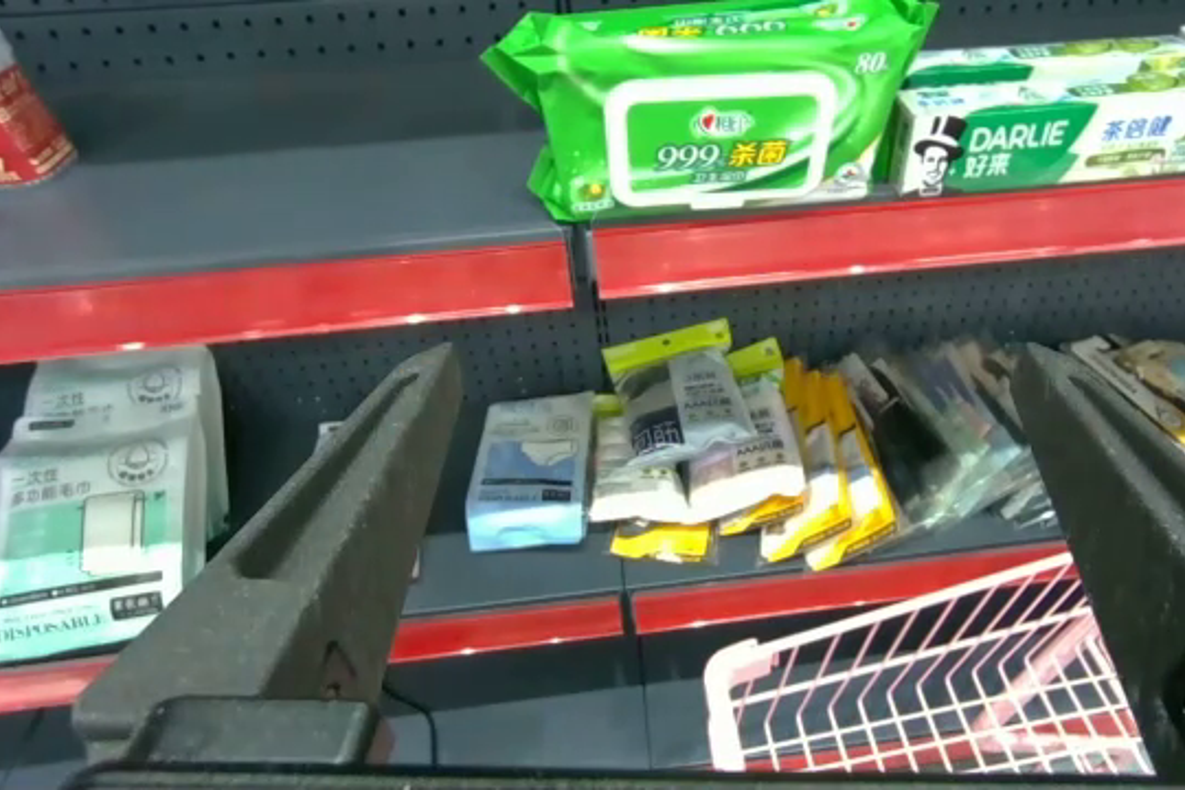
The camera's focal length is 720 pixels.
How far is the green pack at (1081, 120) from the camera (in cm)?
43.5
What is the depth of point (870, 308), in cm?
89.4
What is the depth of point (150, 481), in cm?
70.6
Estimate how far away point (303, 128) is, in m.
0.519
